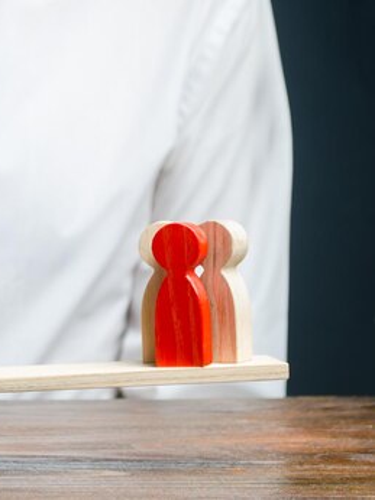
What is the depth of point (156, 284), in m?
0.80
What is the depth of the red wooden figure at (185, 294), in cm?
79.0
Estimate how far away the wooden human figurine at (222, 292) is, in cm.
79.6
